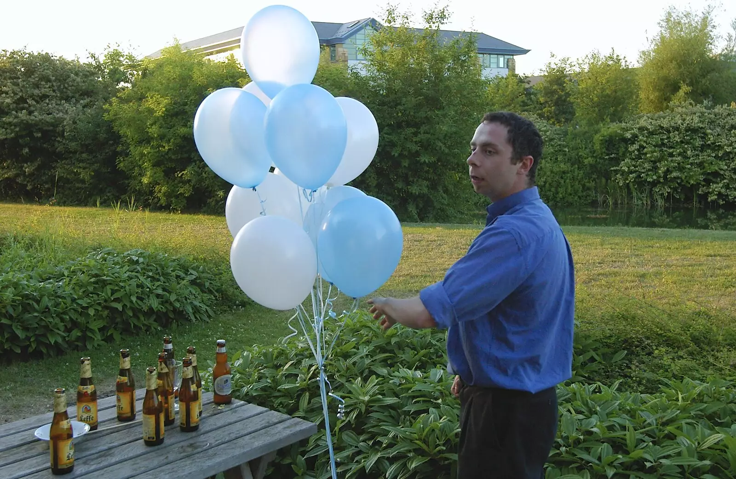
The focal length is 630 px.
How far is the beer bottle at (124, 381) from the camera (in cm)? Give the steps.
Edges: (124, 348), (125, 421)
Actual size ≈ 31.2 cm
Size in pixels = √((125 − 124)² + (421 − 348)²) = 73 px
Distance = focal length × actual size ÷ size in pixels = 630 × 31.2 ÷ 73 = 269.3 cm
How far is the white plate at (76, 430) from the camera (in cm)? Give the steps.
Edges: (34, 433), (89, 427)
Actual size ≈ 22.4 cm
Size in pixels = √((89 − 34)² + (433 − 427)²) = 55 px
Distance = focal length × actual size ÷ size in pixels = 630 × 22.4 ÷ 55 = 256.6 cm
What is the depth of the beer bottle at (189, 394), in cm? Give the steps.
Edges: (186, 357), (190, 431)
Actual size ≈ 30.8 cm
Size in pixels = √((190 − 186)² + (431 − 357)²) = 74 px
Distance = focal length × actual size ÷ size in pixels = 630 × 30.8 ÷ 74 = 262.2 cm
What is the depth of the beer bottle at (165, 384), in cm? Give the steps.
Edges: (164, 352), (167, 425)
Actual size ≈ 31.0 cm
Size in pixels = √((167 − 164)² + (425 − 352)²) = 73 px
Distance = focal length × actual size ÷ size in pixels = 630 × 31.0 ÷ 73 = 267.5 cm
